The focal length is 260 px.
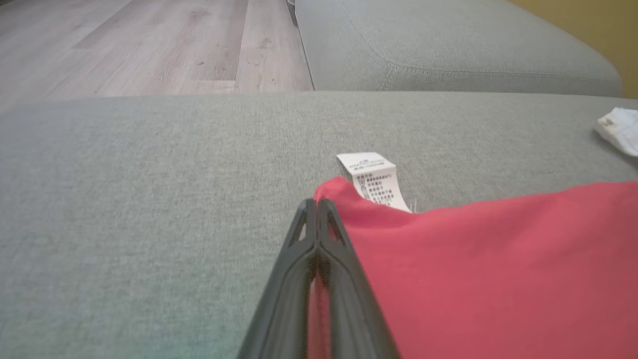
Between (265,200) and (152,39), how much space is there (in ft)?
4.62

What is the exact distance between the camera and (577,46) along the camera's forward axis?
0.51 metres

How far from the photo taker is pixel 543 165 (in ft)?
0.58

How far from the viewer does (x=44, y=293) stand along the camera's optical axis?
99 mm

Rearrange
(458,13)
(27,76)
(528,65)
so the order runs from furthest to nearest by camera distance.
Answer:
1. (27,76)
2. (458,13)
3. (528,65)

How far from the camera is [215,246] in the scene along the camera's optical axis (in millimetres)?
119

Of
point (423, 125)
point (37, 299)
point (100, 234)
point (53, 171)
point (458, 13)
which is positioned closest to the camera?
point (37, 299)

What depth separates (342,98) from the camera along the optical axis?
0.23m

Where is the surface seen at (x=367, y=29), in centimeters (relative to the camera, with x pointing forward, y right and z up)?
(48.0, 8.8, 27.3)

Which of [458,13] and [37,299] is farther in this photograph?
[458,13]

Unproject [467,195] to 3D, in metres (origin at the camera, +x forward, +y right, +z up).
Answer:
(0.151, 0.085, -0.009)

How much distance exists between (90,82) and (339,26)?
902mm

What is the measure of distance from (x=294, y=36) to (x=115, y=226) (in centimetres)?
139.9

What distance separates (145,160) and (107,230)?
50mm

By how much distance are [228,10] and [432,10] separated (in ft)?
4.66

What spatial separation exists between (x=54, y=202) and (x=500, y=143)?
11.20 inches

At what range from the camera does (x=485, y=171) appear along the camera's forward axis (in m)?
0.17

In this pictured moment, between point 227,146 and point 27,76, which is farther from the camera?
point 27,76

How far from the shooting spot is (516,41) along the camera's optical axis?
0.46 metres

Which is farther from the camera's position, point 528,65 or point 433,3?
point 433,3

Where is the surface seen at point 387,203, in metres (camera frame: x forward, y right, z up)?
(0.142, 0.037, -0.013)

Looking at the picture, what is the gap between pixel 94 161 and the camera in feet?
0.51

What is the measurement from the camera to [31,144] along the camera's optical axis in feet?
0.54
